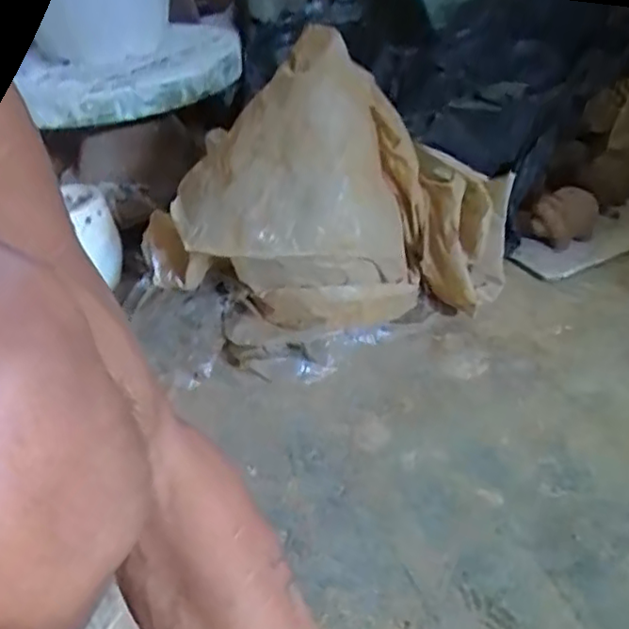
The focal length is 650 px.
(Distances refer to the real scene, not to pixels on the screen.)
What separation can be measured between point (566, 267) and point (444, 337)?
0.216 meters

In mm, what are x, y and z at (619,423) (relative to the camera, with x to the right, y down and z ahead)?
(337, 120, 721)

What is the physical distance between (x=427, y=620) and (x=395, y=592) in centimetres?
3.7

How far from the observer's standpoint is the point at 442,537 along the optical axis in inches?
23.94

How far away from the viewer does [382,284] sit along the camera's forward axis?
78.2cm

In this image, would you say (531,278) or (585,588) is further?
(531,278)

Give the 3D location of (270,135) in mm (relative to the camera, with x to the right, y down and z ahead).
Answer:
(-50, -207, 751)

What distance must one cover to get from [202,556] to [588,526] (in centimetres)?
41.3

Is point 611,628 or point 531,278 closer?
point 611,628

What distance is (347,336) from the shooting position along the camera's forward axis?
2.626 feet

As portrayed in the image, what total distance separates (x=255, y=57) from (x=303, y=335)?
0.655 m

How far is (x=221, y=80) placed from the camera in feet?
3.747

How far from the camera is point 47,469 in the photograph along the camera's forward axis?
0.520 ft

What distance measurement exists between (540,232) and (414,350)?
0.312 m

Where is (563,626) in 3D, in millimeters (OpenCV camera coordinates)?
(203, 254, 530)

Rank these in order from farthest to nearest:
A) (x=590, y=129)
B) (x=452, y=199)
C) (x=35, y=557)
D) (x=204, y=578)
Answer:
1. (x=590, y=129)
2. (x=452, y=199)
3. (x=204, y=578)
4. (x=35, y=557)

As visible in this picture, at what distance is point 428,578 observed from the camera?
1.865ft

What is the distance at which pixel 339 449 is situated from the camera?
718mm

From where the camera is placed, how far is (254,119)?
0.773 meters

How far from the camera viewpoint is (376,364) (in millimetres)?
808

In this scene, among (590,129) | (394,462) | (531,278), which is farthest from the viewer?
(590,129)

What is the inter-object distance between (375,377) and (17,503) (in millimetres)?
654

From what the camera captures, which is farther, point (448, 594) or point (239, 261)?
point (239, 261)
